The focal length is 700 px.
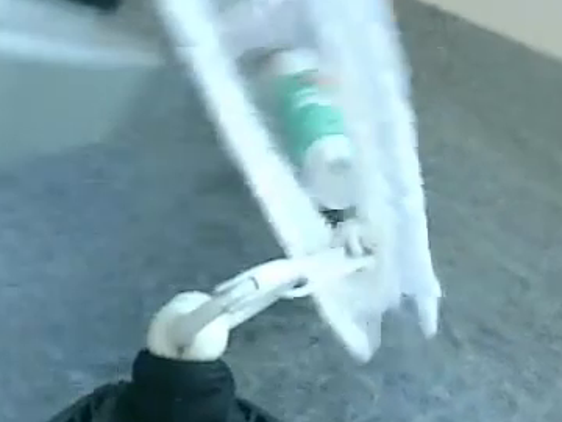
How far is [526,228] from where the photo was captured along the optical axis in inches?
13.65

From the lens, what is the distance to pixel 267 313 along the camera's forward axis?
0.944ft

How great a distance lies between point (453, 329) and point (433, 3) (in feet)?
0.91

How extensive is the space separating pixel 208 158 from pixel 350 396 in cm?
14.7

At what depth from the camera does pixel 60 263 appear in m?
0.29

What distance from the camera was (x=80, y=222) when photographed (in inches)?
12.35

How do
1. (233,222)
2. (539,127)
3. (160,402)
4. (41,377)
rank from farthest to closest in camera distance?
(539,127)
(233,222)
(41,377)
(160,402)

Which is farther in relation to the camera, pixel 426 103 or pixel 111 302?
pixel 426 103

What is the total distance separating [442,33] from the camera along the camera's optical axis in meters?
0.47

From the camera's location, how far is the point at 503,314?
1.003 ft

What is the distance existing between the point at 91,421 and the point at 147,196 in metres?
0.23

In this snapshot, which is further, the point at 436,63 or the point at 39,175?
the point at 436,63

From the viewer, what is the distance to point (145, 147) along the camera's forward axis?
35.8cm

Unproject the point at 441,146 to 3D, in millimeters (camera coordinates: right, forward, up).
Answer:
(84, 386, 33)

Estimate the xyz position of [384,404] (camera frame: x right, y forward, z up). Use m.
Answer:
(0.039, 0.265, -0.073)

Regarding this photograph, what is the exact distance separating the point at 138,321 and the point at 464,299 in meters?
0.14

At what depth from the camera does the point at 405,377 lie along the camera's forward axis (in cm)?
27.5
